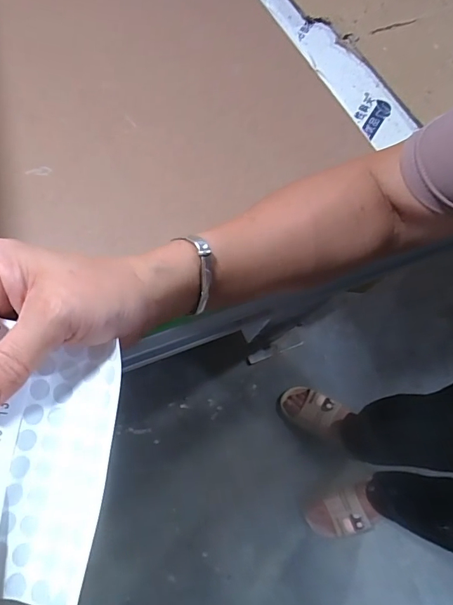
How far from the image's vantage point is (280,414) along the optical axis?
1.225 meters

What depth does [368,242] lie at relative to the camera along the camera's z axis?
318mm

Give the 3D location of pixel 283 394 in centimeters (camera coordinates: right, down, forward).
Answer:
(15.4, 26.2, 124.5)

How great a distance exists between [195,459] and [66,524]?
3.246 ft

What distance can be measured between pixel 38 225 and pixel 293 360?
1.049 metres

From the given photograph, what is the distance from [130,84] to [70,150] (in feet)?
0.344

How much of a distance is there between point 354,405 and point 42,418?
1269mm

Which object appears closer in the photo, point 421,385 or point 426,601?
point 426,601

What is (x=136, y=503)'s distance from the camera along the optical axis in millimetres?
1046

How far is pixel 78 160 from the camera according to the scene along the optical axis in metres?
0.363

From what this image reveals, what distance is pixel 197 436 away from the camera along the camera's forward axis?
115.5cm

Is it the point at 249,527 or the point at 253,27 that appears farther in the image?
the point at 249,527

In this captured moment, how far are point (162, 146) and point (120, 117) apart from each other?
2.20 inches

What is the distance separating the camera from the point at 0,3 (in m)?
0.441

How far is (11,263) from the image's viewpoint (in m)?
0.182

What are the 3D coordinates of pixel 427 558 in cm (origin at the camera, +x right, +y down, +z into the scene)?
(49.0, 63.4, 115.5)

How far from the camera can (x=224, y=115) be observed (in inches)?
16.05

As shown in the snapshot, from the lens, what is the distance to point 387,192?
304mm

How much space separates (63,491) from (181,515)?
0.996m

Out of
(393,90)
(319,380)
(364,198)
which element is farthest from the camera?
(319,380)

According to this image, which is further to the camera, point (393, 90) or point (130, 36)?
point (393, 90)

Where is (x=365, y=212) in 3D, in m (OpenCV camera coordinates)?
(0.098, -0.066, 0.308)

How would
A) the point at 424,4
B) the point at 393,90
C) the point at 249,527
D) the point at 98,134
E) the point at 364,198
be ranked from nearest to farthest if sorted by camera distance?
the point at 364,198, the point at 98,134, the point at 393,90, the point at 424,4, the point at 249,527
